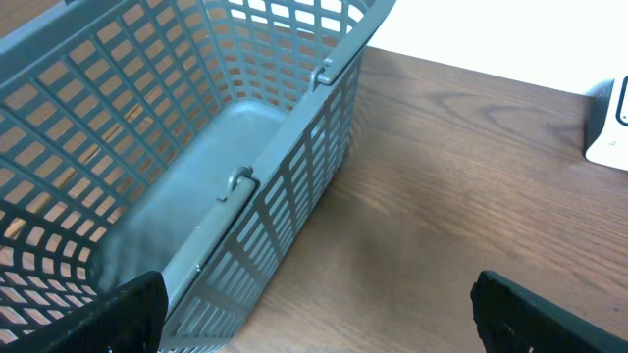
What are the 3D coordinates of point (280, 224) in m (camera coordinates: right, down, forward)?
(-0.036, 0.047, 0.316)

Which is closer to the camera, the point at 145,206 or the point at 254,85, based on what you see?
the point at 145,206

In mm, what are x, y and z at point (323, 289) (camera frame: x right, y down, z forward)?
(8, 148, 417)

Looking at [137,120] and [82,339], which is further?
[137,120]

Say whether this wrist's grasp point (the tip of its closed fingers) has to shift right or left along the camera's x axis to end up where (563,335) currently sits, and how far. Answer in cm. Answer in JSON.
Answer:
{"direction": "right", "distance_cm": 4.9}

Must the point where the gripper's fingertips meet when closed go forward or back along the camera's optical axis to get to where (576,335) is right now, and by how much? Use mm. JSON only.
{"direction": "back", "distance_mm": 36}

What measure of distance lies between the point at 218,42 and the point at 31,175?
0.906ft

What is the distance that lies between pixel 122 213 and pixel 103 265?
0.07 metres

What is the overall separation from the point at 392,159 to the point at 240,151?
24.5 centimetres

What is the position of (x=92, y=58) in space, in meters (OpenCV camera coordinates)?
(-0.226, -0.119, 0.317)

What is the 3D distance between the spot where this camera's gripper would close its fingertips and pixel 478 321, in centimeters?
4.8

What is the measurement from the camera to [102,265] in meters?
0.43

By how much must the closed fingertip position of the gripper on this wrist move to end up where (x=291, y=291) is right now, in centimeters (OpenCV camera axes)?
(-3.2, 11.7, 32.3)

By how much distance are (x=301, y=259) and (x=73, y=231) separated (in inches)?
11.22

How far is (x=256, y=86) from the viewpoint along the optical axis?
525mm

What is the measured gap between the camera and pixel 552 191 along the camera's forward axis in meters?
0.46

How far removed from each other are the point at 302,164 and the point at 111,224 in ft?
1.05

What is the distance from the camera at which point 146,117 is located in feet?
1.39

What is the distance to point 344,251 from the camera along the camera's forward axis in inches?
17.42

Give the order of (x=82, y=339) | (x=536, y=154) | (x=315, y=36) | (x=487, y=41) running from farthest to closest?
(x=487, y=41) → (x=536, y=154) → (x=315, y=36) → (x=82, y=339)

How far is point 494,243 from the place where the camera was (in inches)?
17.01

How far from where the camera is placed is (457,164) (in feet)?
1.65

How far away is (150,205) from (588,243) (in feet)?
2.02

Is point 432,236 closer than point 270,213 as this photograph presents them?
No

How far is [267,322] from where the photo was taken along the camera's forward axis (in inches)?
15.79

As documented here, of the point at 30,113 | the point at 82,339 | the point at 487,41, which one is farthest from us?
the point at 487,41

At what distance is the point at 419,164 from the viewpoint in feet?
1.67
